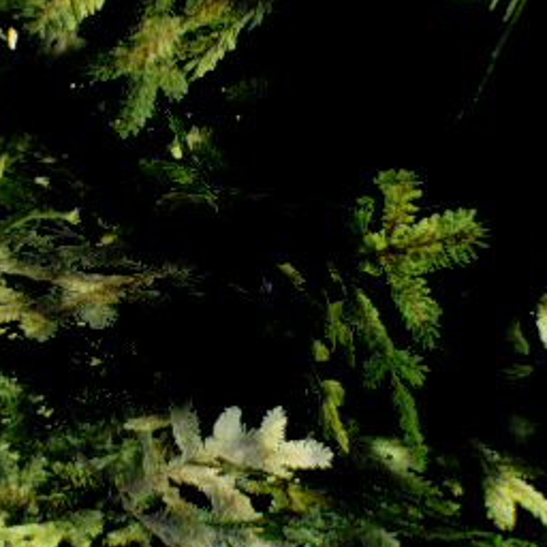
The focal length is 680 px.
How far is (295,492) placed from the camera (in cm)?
151

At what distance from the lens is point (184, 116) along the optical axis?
2321mm

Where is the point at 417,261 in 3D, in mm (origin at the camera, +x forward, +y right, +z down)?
(1160, 235, -19)

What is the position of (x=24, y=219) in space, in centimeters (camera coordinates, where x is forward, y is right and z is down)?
(176, -66, -14)

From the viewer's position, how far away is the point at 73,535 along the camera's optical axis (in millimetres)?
1794

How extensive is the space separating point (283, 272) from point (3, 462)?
1033mm

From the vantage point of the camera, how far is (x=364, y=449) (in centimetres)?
216

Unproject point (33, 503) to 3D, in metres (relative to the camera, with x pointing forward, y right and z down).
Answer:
(1.87, -0.68, 0.64)

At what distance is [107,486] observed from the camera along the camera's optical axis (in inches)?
78.4

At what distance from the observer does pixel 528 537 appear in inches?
83.4

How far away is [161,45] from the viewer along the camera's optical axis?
1186 millimetres

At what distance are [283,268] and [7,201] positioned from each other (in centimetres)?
75

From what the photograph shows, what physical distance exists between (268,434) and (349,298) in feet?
1.69

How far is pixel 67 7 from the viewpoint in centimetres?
101

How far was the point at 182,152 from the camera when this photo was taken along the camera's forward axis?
1419 millimetres

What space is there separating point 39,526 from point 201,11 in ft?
4.52
